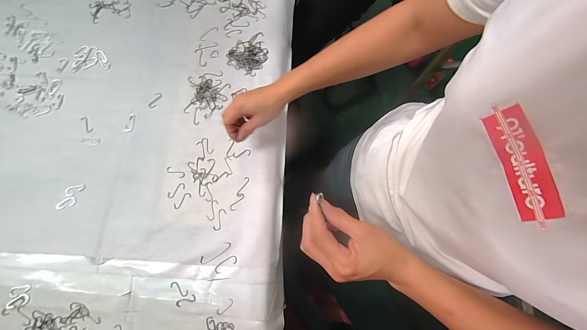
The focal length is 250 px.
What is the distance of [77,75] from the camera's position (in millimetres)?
552

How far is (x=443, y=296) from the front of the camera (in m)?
0.260

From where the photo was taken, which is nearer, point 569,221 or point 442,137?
point 569,221

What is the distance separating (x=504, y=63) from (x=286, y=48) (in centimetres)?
44.2

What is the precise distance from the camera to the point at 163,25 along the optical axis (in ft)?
1.872

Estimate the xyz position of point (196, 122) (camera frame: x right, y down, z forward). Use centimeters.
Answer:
(-19.8, -8.7, 51.6)

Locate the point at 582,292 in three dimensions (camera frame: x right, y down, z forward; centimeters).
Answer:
(17.3, 7.6, 15.1)

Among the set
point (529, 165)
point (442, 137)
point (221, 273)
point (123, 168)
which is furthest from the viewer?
point (123, 168)

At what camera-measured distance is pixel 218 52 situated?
55.4cm

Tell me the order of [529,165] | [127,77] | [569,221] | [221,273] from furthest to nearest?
[127,77] > [221,273] > [529,165] > [569,221]

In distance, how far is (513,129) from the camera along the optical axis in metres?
0.183

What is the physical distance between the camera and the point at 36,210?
1.596ft

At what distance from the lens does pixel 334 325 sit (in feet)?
3.542

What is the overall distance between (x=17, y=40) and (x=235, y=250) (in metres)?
0.689

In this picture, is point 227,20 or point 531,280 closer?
point 531,280

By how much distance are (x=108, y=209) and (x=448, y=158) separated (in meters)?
0.561

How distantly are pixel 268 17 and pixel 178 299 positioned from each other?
1.973 ft

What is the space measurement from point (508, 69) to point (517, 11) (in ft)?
0.143

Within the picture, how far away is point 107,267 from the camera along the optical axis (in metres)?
0.459

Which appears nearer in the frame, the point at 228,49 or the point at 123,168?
the point at 123,168

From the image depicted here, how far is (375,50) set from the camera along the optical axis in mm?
352

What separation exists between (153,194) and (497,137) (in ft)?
1.716

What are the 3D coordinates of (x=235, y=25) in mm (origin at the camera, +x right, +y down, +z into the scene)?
(-131, -315, 569)
